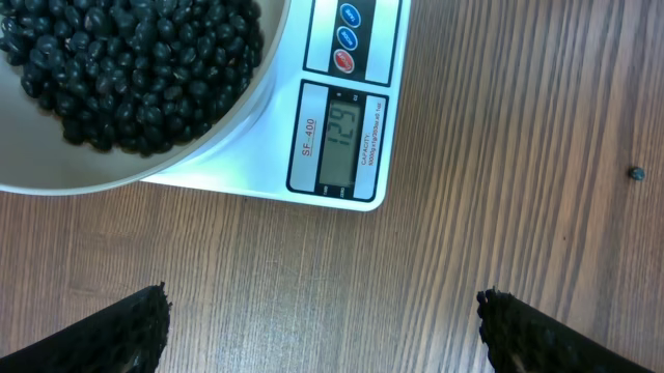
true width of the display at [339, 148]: 1.9 cm.
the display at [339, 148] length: 5.1 cm.
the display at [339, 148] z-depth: 20.4 cm.
